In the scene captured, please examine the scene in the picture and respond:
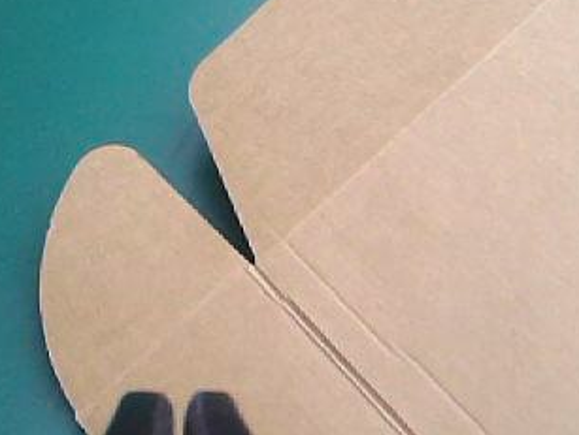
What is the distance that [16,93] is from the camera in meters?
0.460

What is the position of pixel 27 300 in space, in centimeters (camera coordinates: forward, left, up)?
(40.8, 11.7, -3.7)

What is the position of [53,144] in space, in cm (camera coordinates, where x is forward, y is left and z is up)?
(44.7, 11.5, 3.6)

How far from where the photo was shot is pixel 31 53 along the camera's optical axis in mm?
473

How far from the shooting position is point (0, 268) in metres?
0.414

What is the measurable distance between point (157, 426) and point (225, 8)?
41.1cm

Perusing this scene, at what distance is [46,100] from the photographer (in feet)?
1.507

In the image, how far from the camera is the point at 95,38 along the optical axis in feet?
1.575

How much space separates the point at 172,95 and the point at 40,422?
17.6 centimetres

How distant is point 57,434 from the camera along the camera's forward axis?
1.254ft

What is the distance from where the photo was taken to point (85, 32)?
0.481 m

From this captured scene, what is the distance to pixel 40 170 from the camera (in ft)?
1.442
